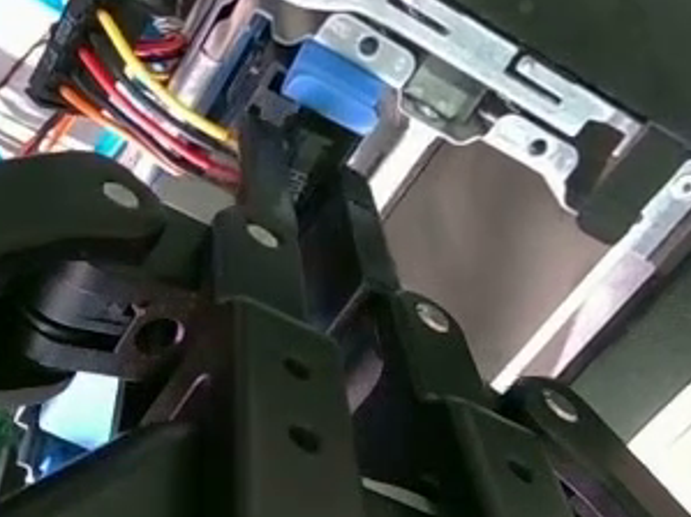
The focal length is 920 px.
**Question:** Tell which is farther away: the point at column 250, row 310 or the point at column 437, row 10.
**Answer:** The point at column 437, row 10.

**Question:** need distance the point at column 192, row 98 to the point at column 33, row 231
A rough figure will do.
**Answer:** 76 mm.

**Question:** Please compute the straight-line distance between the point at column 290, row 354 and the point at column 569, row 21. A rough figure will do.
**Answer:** 75 mm.

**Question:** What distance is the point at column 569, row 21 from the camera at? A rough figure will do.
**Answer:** 140 mm.

